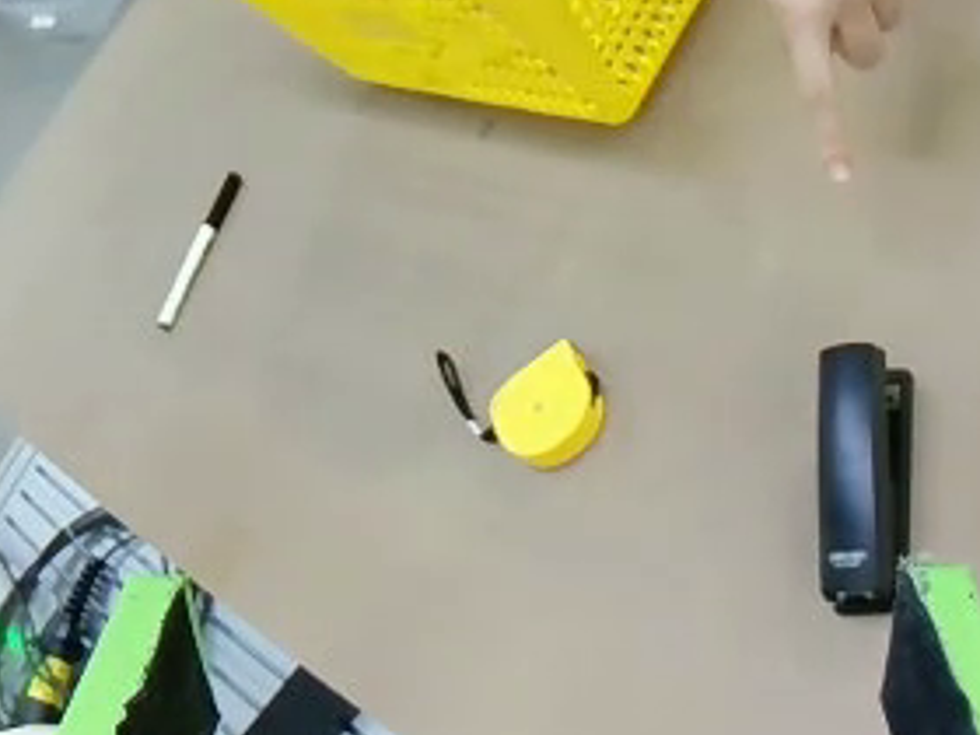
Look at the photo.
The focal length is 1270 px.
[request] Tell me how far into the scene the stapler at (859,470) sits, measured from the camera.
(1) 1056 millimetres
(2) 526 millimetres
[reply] 2
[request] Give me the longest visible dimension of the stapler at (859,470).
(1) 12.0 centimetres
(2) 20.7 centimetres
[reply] 1
